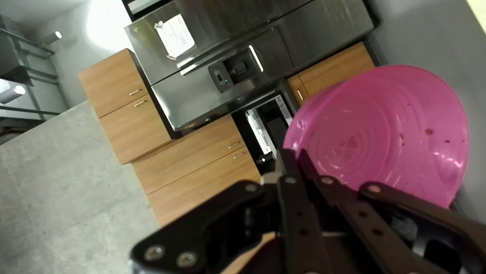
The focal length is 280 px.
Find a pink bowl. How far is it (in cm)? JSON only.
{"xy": [379, 126], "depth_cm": 19.8}
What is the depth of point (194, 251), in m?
0.085
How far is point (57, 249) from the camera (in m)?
3.022
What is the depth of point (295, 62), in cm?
216.4
